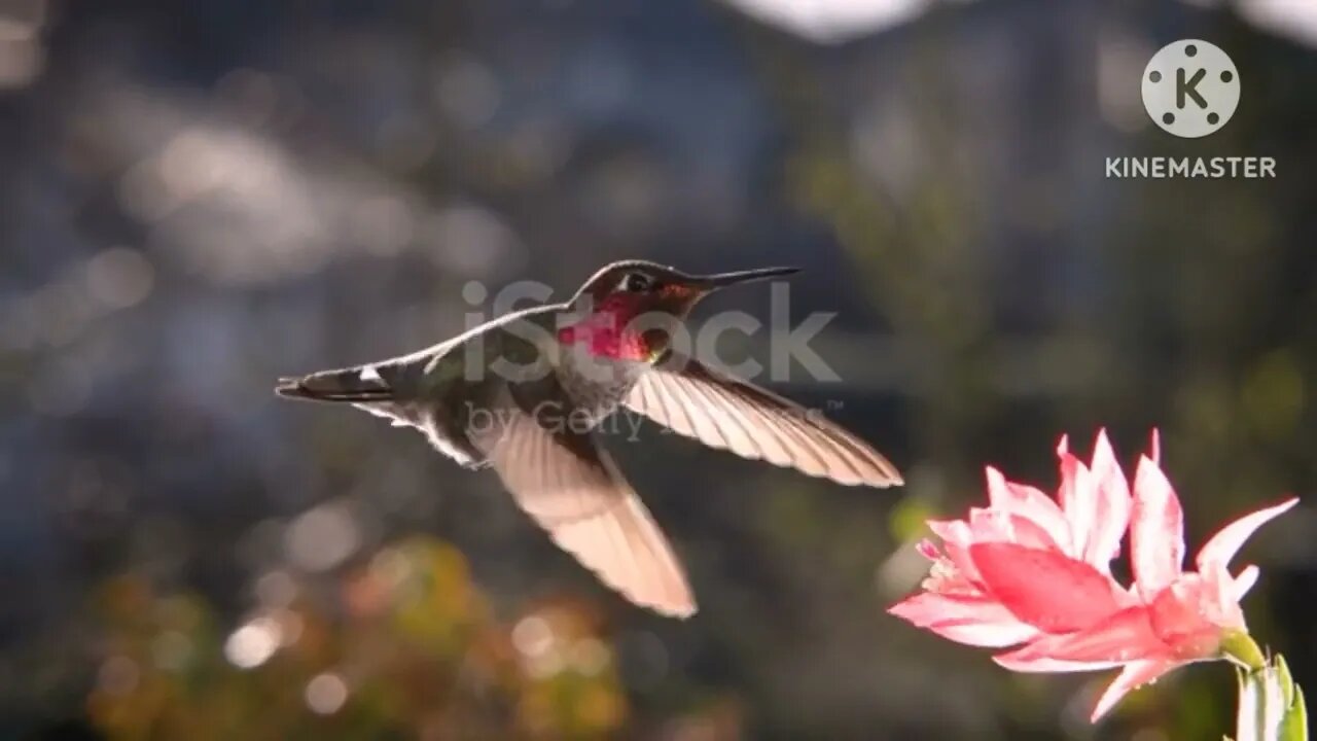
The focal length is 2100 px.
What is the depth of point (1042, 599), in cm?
32.6
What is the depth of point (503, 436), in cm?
38.0
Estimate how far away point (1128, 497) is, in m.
0.341
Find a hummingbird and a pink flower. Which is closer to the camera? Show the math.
Hummingbird: at (565, 402), depth ~ 37.9 cm
Pink flower: at (1071, 575), depth ~ 32.6 cm
Depths: 32.6 < 37.9
Closer: pink flower
